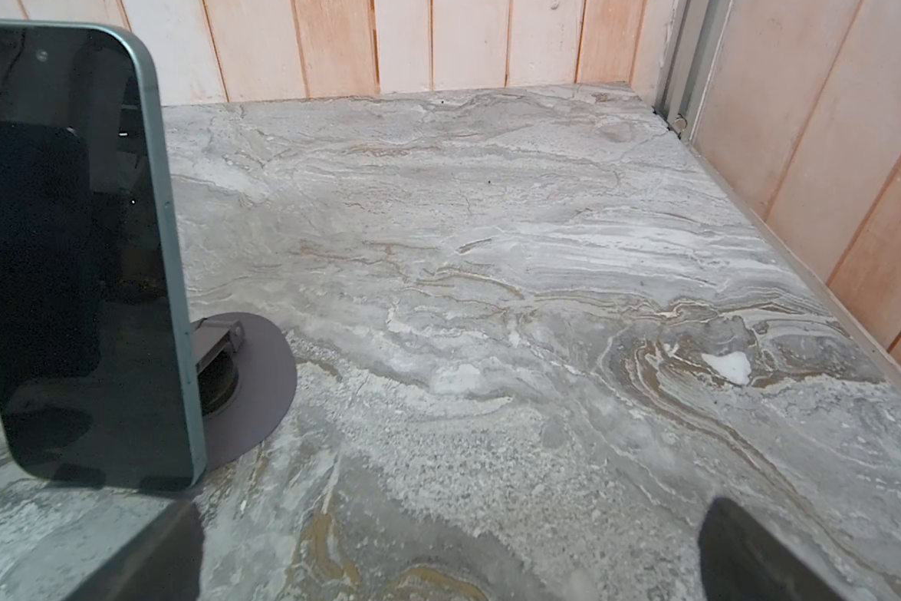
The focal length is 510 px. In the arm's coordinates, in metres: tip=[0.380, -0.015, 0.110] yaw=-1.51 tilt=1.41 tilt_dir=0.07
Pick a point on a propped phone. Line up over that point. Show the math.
Propped phone: pixel (60, 253)
Going straight down, the gripper lands: below the image
Error right in the image ~ -0.121 m
Error up in the image ~ 0.084 m
Image right, in the arm's axes = (cos(yaw), sin(yaw)) = (cos(-1.51), sin(-1.51)) = (0.061, -0.998)
Image up, in the arm's axes = (-sin(yaw), cos(yaw)) = (0.998, 0.061)
Move = error right * image right + error up * image up = -0.121 * (0.061, -0.998) + 0.084 * (0.998, 0.061) = (0.076, 0.126) m
New position = tip + move = (0.380, -0.015) + (0.076, 0.126) = (0.456, 0.111) m
Distance to move = sqrt(0.076**2 + 0.126**2) = 0.147 m
Already lined up (within 0.02 m)? 0.147 >= 0.02, so no
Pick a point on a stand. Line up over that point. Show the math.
Stand: pixel (259, 397)
Going straight down, the gripper lands: below the image
Error right in the image ~ -0.087 m
Error up in the image ~ 0.103 m
Image right, in the arm's axes = (cos(yaw), sin(yaw)) = (cos(-1.51), sin(-1.51)) = (0.061, -0.998)
Image up, in the arm's axes = (-sin(yaw), cos(yaw)) = (0.998, 0.061)
Move = error right * image right + error up * image up = -0.087 * (0.061, -0.998) + 0.103 * (0.998, 0.061) = (0.097, 0.093) m
New position = tip + move = (0.380, -0.015) + (0.097, 0.093) = (0.477, 0.078) m
Distance to move = sqrt(0.097**2 + 0.093**2) = 0.134 m
Already lined up (within 0.02 m)? 0.134 >= 0.02, so no
